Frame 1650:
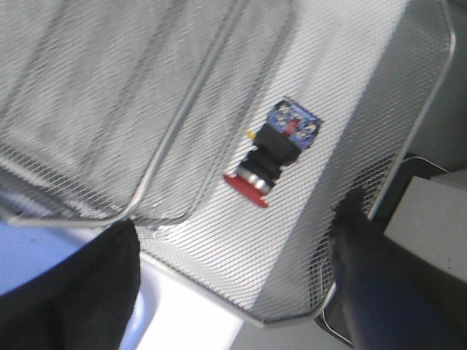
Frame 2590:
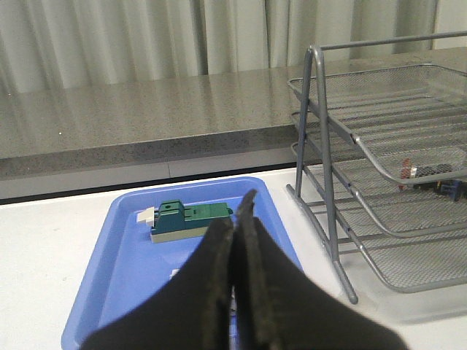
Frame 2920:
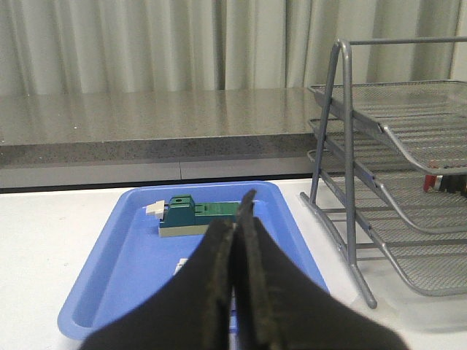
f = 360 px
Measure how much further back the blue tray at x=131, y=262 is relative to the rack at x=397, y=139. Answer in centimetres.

12.3

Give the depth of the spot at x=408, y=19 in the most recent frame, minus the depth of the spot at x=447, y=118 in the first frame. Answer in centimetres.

18.3

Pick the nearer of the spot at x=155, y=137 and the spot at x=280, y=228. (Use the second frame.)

spot at x=280, y=228

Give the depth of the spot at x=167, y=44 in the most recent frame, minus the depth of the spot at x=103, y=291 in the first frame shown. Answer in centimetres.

107.1

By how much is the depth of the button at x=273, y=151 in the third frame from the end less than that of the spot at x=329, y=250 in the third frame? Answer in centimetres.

22.0

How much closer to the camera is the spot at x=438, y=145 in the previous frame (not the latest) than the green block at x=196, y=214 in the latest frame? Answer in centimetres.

7.1

